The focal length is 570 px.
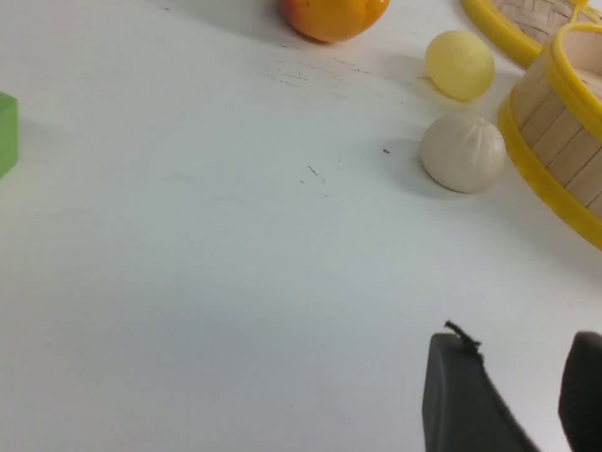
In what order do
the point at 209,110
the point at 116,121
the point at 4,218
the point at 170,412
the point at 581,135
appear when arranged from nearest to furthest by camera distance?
the point at 170,412 → the point at 4,218 → the point at 116,121 → the point at 209,110 → the point at 581,135

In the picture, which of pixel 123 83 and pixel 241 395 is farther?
pixel 123 83

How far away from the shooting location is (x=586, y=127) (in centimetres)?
34.8

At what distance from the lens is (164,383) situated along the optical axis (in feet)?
0.667

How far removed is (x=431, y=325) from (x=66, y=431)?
163mm

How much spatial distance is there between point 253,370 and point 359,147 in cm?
17.0

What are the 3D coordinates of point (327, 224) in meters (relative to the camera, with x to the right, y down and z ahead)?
(0.013, -0.001, 0.289)

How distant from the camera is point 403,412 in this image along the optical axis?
23.0 centimetres

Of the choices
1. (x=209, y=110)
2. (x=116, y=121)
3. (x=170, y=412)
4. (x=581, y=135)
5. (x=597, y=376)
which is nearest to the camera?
(x=597, y=376)

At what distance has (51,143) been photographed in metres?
0.261

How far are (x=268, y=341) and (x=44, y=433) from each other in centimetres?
8.7

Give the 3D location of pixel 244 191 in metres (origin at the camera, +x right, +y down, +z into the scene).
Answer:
(-0.028, -0.017, 0.284)

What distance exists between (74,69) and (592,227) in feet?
1.053

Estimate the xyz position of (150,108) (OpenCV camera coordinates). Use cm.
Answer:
(-8.0, -6.2, 30.1)

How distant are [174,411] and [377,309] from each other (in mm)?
106

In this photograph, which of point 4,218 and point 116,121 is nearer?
point 4,218

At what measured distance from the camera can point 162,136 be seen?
290 millimetres

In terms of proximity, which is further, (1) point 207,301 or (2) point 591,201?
(2) point 591,201

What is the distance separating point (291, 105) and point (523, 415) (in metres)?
0.212

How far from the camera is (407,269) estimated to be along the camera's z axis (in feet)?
0.944

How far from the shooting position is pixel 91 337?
20.5 centimetres

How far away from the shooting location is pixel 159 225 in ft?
0.823

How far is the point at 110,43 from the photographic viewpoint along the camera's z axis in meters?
0.326
